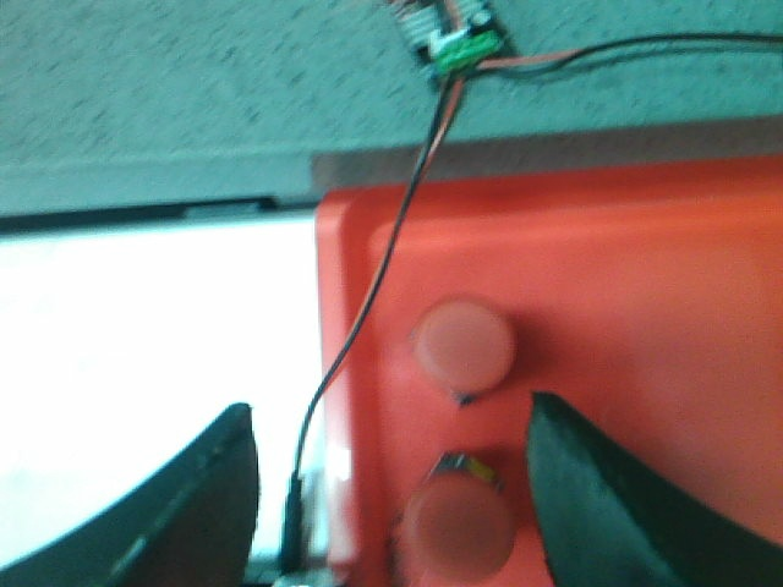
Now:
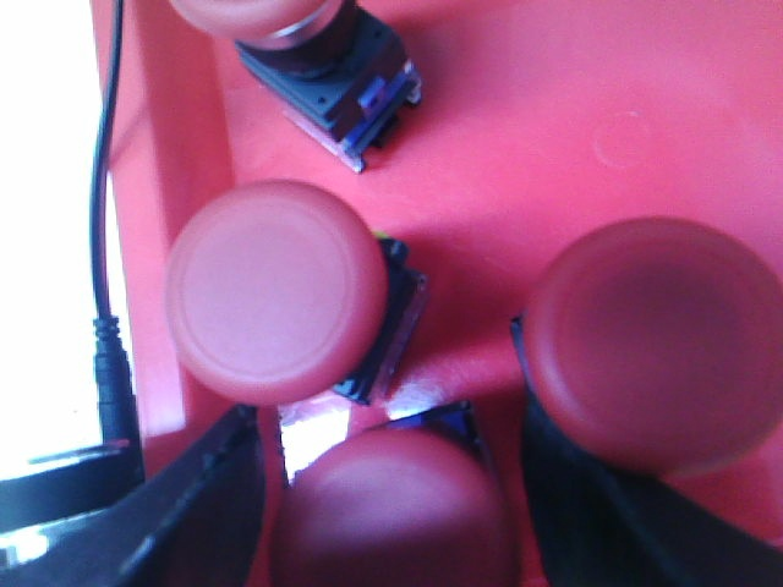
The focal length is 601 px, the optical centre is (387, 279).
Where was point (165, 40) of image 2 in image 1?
[352, 317]
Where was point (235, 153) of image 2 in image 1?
[375, 382]
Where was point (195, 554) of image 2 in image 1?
on the gripper
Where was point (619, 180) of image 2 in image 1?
hidden
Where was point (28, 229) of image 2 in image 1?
[223, 405]
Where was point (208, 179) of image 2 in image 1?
[363, 406]
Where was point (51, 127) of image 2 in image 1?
[247, 335]
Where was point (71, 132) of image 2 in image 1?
[261, 341]
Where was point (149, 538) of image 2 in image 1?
on the gripper
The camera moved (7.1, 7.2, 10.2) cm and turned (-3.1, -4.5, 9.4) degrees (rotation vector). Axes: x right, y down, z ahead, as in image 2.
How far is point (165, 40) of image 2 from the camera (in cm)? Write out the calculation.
Match in image 1: (352, 317)
Lens distortion: small
Without the rotation = (352, 317) rotated by (3.1, 4.5, -9.4) degrees = (403, 286)
Parallax in y = 286 - 40 = 246 px
Pixels from centre = 286 - 279 = 7 px
Depth = (focal length * move down - pixels from centre * move ahead) / parallax = (601 * 7.2 - 7 * 10.2) / 246 = (4327.2 - 71.4) / 246 = 4255.8 / 246 = 17.3 cm
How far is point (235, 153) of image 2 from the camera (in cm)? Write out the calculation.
Match in image 1: (375, 382)
Lens distortion: small
Without the rotation = (375, 382) rotated by (3.1, 4.5, -9.4) degrees = (436, 346)
Parallax in x = 436 - 235 = 201 px
Pixels from centre = 436 - 387 = 49 px
Depth = (focal length * move right - pixels from centre * move ahead) / parallax = (601 * 7.1 - 49 * 10.2) / 201 = (4267.1 - 499.8) / 201 = 3767.3 / 201 = 18.7 cm
